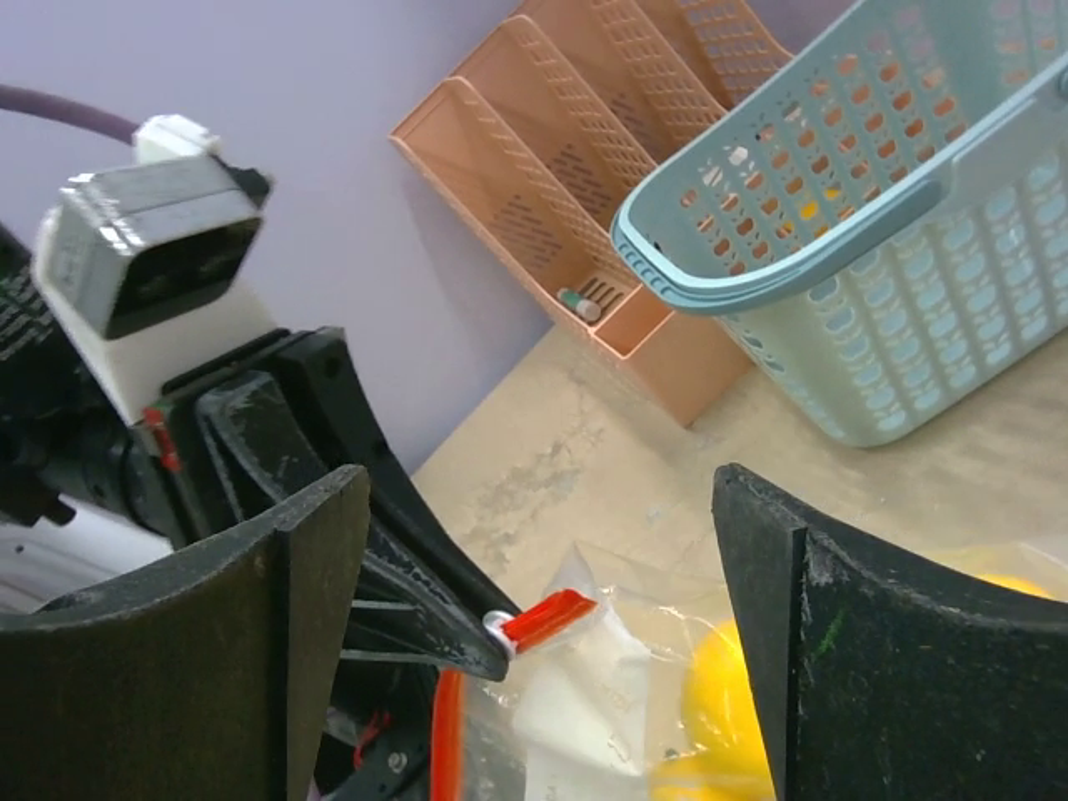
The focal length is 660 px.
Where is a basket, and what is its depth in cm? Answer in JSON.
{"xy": [865, 221], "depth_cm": 28.5}
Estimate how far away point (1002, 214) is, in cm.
30.8
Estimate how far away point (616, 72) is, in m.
0.697
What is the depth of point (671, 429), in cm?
54.0
